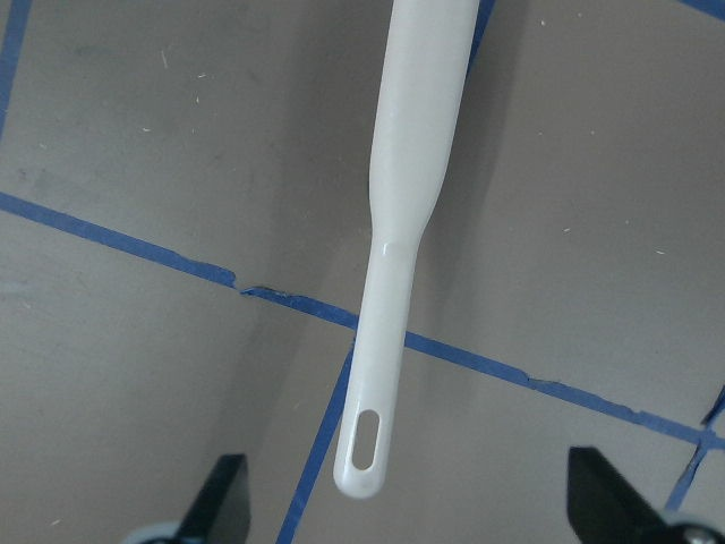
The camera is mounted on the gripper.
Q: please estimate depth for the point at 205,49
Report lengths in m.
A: 0.288
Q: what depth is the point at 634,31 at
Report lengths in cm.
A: 28.9
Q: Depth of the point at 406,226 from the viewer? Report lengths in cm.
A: 25.3
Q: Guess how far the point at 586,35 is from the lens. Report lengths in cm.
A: 28.9
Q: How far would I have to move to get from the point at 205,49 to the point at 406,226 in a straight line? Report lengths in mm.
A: 151
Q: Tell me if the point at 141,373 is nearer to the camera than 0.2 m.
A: no
